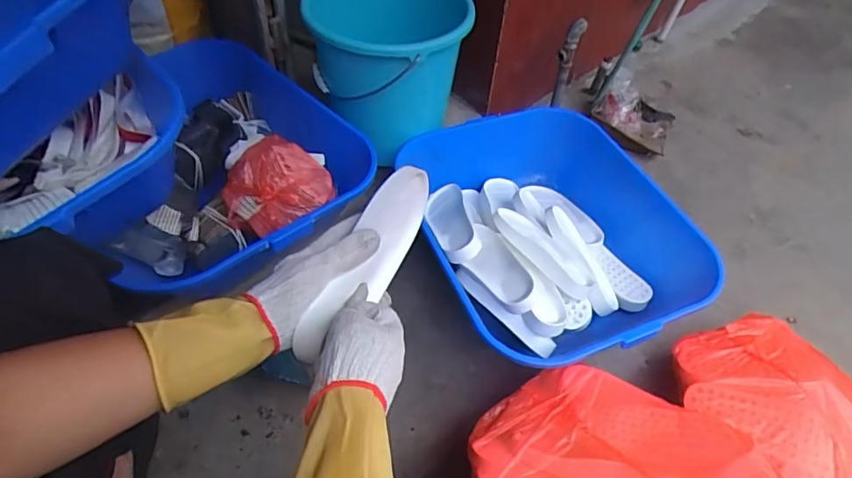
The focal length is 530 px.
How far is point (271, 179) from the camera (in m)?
0.914
